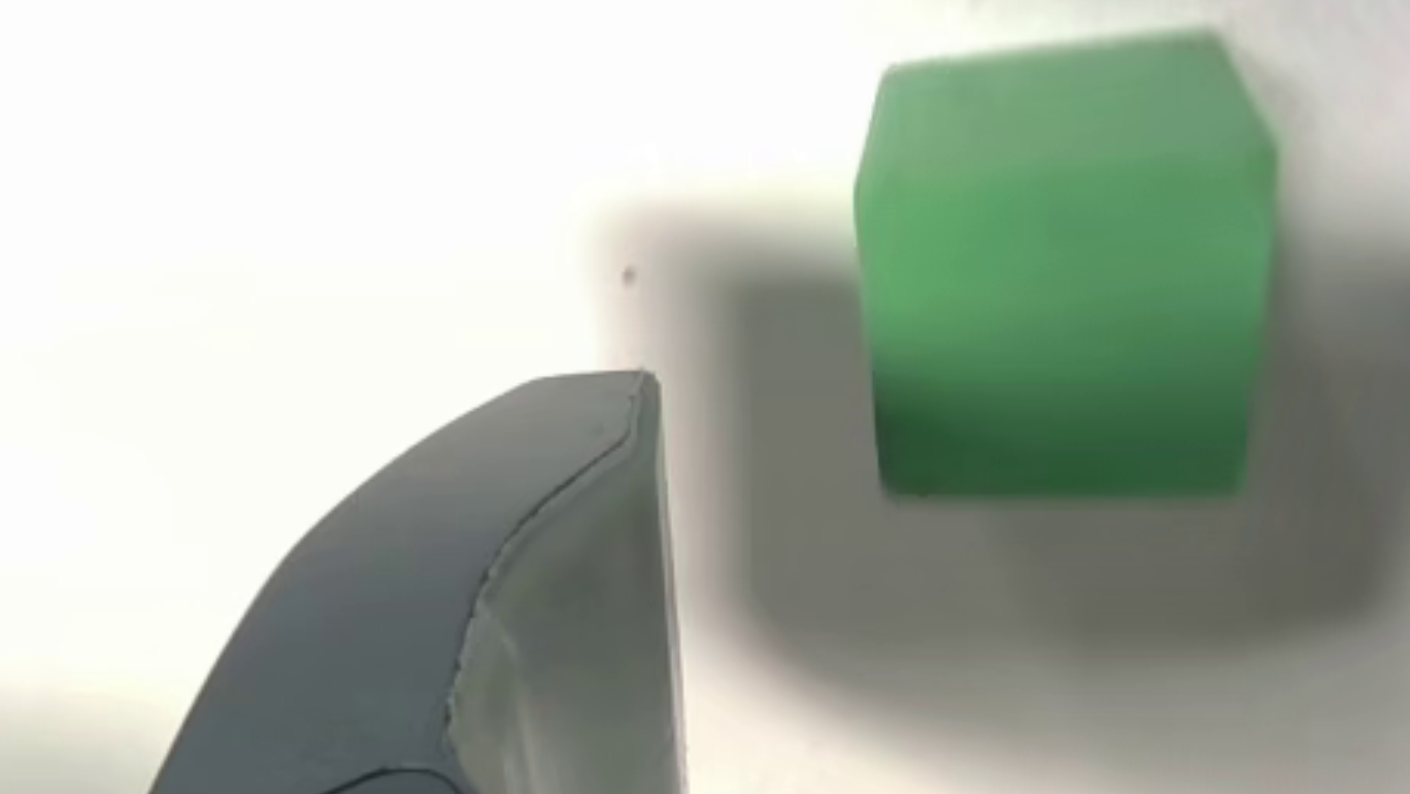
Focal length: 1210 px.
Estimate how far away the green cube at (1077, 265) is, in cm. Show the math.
Physical size ≈ 3.9 cm
Edges: (861, 265), (1275, 265)
Size in pixels = 1275 − 861 = 414 px
Distance from the camera = focal length × physical size ÷ size in pixels = 1210 × 3.9 ÷ 414 = 11.4 cm
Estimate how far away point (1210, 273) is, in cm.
11.6
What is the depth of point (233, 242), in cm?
19.4
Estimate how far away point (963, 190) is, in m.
0.118
